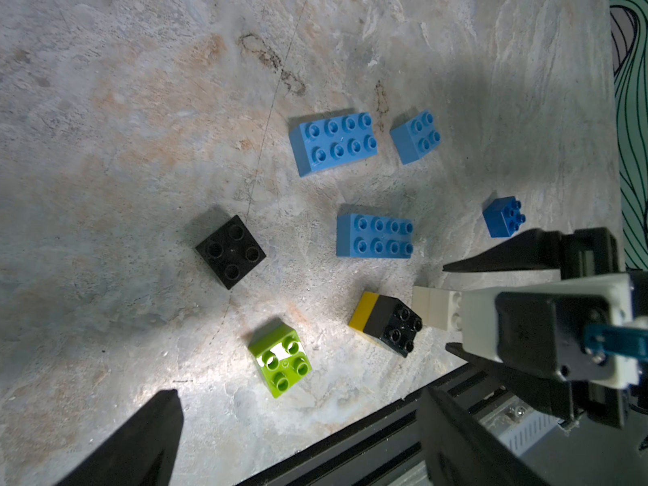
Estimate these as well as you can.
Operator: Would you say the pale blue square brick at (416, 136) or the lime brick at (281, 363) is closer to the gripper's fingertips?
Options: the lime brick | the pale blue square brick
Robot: the lime brick
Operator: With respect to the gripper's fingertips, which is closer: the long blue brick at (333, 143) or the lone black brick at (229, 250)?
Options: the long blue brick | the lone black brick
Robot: the lone black brick
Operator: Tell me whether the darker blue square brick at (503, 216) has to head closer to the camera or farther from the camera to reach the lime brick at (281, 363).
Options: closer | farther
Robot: closer
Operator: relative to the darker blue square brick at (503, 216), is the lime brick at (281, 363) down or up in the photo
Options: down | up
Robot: down
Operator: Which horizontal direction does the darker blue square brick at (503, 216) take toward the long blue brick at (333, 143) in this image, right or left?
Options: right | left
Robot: left
